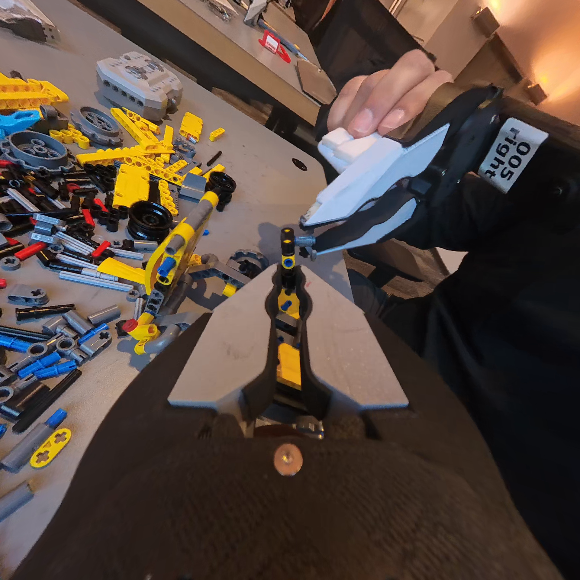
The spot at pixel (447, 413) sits 2.4 inches from the camera.
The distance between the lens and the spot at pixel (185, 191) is 9.6 inches.
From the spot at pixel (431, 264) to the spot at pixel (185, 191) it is 117.6 inches.
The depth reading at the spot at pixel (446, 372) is 11.9 inches.
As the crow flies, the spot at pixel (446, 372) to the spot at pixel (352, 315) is 11.2 inches.
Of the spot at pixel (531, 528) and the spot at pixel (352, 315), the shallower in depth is the spot at pixel (352, 315).
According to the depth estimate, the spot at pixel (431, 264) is 106.6 inches from the camera.
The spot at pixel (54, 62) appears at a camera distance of 10.4 inches.
